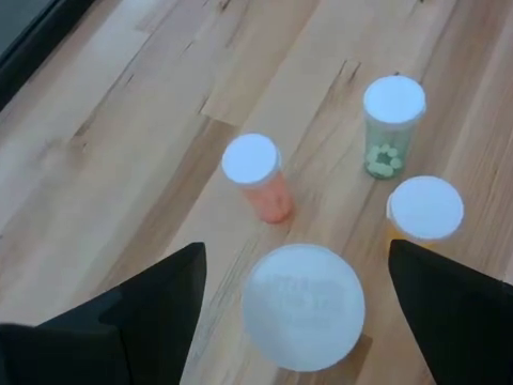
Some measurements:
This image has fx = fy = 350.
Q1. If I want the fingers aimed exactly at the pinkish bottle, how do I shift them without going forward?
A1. Left: 0.6 inches, then up: 0.7 inches.

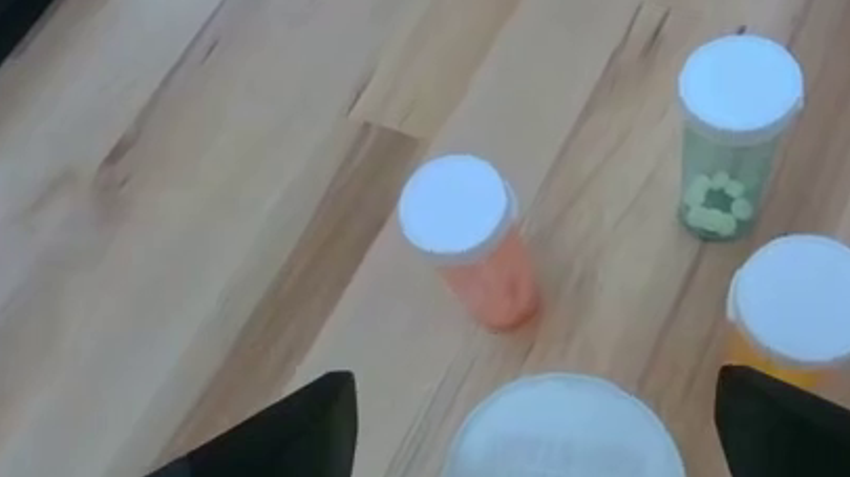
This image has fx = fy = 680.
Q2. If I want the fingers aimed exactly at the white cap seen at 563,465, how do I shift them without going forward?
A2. Right: 0.3 inches, then down: 0.8 inches.

